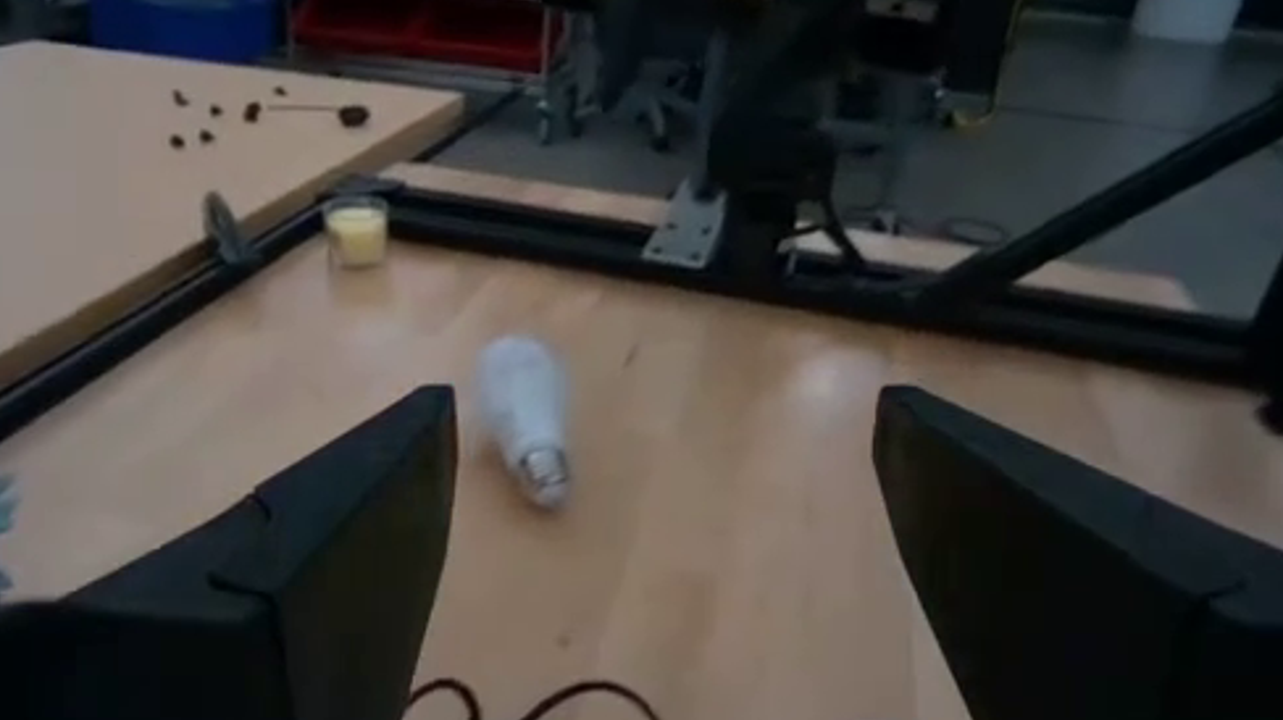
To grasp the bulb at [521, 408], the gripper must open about 4.4 cm.
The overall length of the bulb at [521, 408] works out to 8.6 cm.
